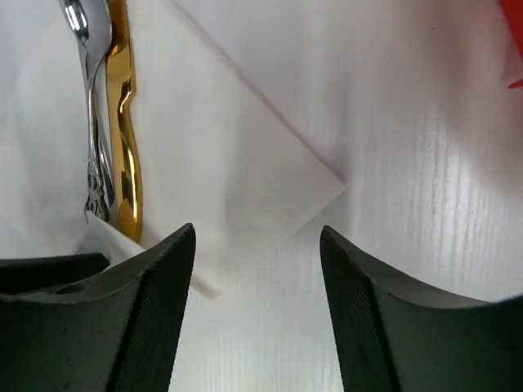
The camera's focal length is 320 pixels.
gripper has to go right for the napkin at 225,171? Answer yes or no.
no

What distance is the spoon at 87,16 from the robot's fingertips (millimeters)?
I estimate 155 mm.

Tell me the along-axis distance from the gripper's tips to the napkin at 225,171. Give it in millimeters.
The napkin at 225,171: 50 mm.

